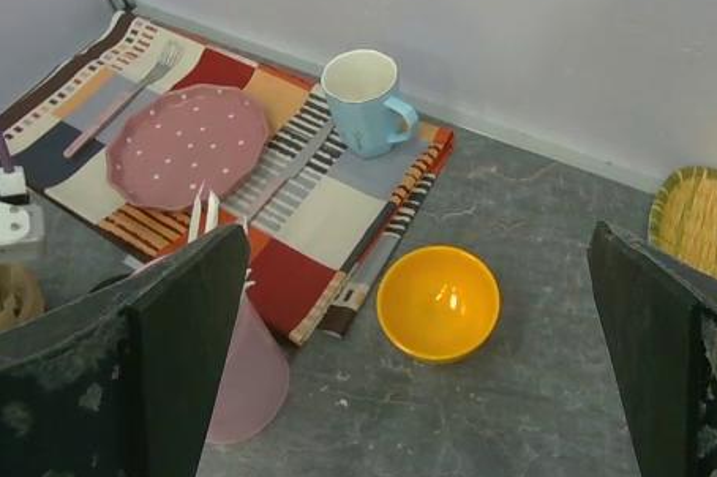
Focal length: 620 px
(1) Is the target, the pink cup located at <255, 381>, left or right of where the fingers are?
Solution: left
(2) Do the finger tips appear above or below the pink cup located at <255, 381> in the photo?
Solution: above
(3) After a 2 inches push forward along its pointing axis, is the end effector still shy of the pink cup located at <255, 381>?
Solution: yes
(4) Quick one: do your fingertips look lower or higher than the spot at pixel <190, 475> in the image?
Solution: higher
